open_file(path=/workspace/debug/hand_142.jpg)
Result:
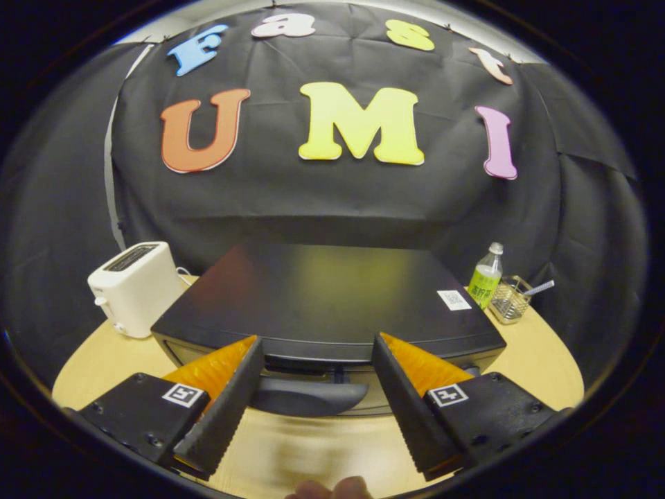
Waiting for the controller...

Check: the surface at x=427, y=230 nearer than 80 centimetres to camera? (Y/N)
Y
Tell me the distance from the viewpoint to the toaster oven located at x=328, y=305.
19.9 centimetres
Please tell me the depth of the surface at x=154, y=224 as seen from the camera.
54.8 centimetres
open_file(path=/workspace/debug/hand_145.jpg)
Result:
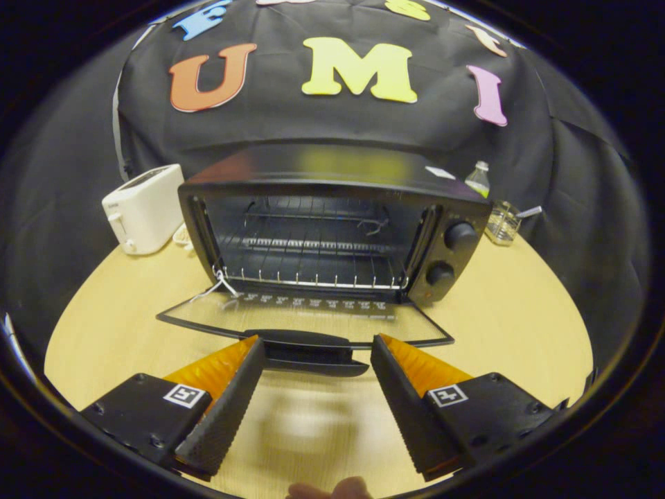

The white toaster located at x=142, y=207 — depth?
30.3 centimetres
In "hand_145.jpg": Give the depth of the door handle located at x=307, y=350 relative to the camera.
15.1 centimetres
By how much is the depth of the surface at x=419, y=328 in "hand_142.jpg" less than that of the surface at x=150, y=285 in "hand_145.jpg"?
12.5 centimetres
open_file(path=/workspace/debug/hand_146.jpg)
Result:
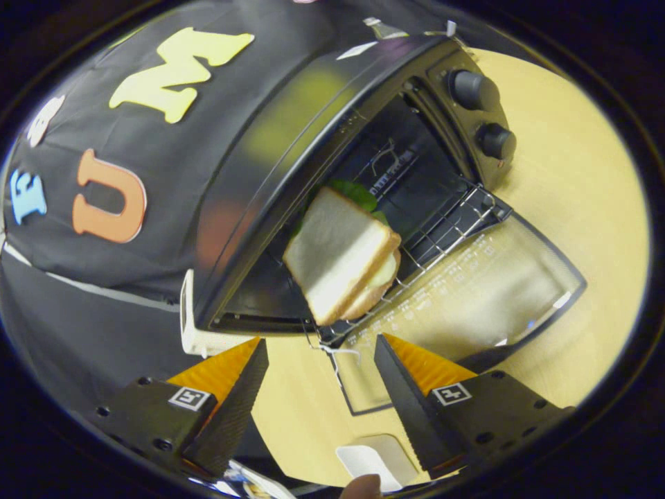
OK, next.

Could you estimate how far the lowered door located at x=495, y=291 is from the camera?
17.1 centimetres
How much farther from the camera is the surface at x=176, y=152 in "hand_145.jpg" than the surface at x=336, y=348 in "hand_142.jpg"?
37.8 centimetres
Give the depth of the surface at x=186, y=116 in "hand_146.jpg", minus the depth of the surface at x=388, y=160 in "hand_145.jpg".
8.5 centimetres
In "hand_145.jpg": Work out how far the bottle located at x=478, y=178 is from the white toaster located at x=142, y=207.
70.4 centimetres
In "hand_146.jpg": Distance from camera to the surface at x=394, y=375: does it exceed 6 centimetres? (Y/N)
Y
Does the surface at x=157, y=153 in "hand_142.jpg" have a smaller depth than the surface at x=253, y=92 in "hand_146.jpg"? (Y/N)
N
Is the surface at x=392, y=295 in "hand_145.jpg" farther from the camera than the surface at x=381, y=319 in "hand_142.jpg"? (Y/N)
Y
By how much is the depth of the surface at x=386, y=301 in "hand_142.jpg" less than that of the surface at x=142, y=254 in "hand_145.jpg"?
14.3 centimetres
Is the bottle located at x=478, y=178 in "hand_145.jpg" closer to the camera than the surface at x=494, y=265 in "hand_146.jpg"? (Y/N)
N
